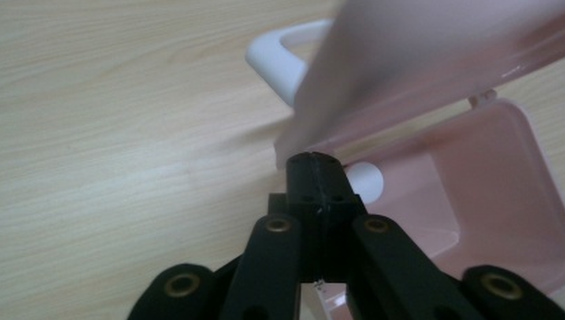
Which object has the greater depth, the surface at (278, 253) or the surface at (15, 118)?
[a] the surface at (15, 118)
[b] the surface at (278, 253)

a

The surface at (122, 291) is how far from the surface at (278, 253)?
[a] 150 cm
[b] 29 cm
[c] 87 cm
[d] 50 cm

b

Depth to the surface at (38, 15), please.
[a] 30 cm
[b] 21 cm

a

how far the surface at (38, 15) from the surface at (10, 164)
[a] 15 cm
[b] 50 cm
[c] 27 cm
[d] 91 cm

a

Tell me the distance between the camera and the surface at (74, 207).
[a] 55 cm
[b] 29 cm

b

